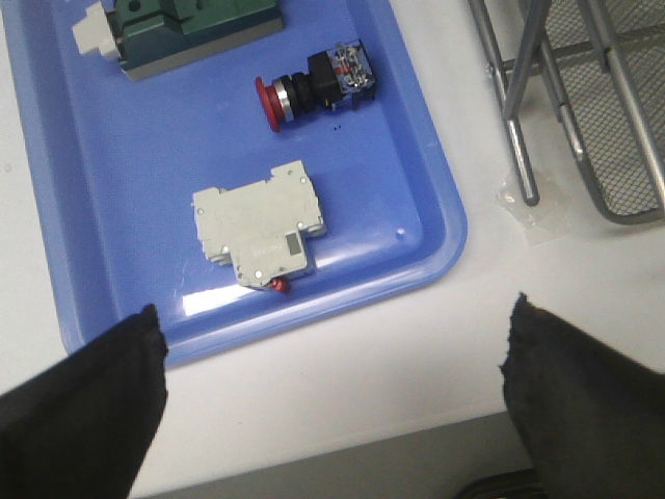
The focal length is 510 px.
[request] Looking at this photo, is point [326, 243] or point [537, 55] farther from where the picture was taken?
[reply] point [326, 243]
[request] the depth at point [244, 182]? I need it in centimeters. Roughly is fine. Number only.
[reply] 36
[request] What is the distance between the camera and point [18, 258]? I need it in centimeters. Roughly is fine. Number only.
[reply] 37
[request] Does the gap between the lens and point [50, 301] exceed 83 cm? True or false?
[reply] false
[request] In this image, is point [138, 104] over 17 cm away from the camera? True or false?
[reply] true
[request] I want to know how far point [337, 23] is from the camera. I need it in centimeters. Roughly is fine. Number only.
[reply] 38
